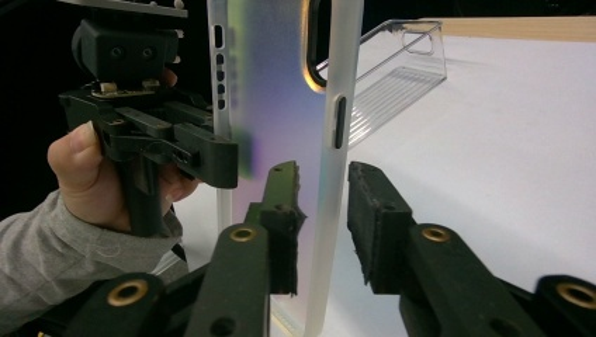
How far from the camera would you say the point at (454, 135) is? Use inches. ~12.4 in
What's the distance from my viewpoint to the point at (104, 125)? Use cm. ~15.3 cm
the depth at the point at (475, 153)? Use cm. ~28.6 cm
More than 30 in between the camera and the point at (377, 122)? no
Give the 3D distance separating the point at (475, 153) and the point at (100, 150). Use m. ~0.301 m
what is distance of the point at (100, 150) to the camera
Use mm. ~169 mm
